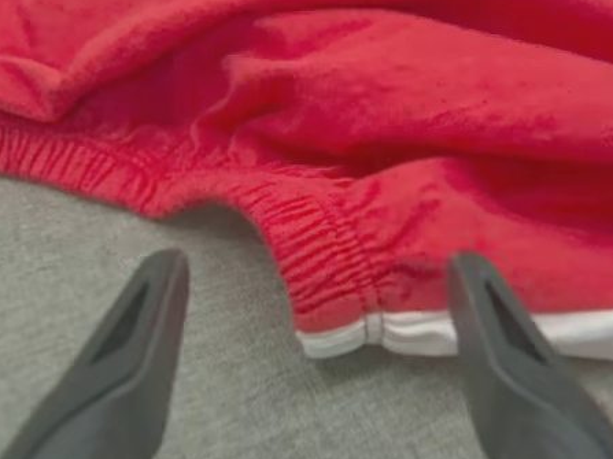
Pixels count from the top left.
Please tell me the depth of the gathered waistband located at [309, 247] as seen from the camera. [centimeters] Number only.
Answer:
13.5
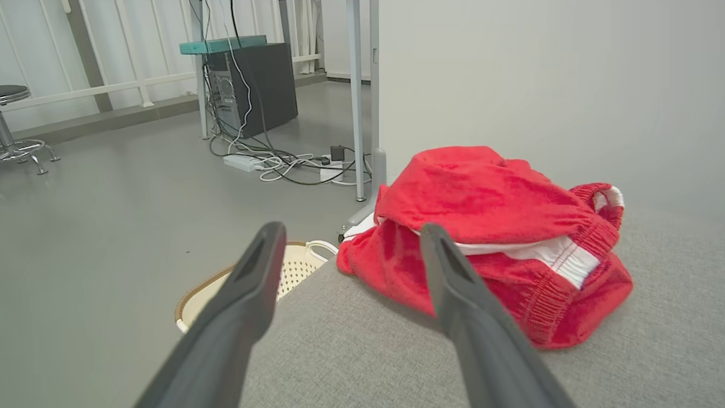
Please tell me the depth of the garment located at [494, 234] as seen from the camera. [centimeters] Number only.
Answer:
22.0
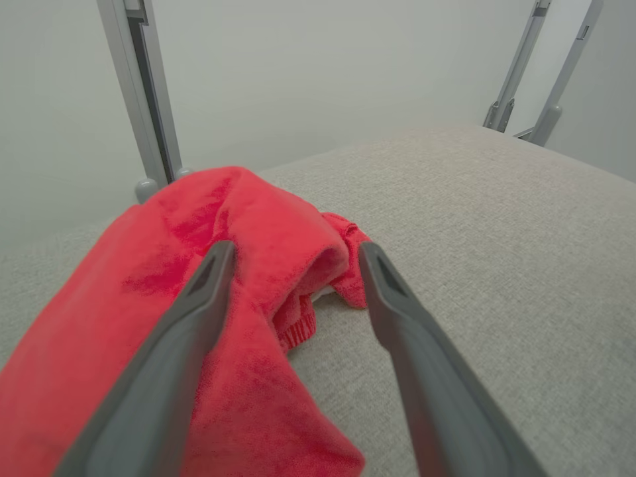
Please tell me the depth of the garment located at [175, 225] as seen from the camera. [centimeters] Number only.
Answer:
11.3
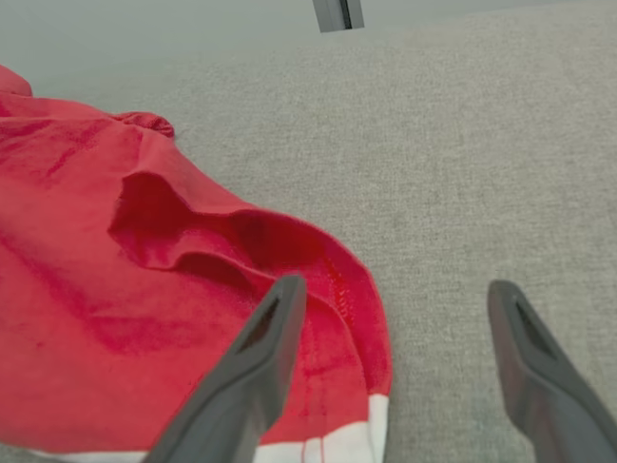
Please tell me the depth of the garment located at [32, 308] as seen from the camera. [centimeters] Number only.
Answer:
17.2
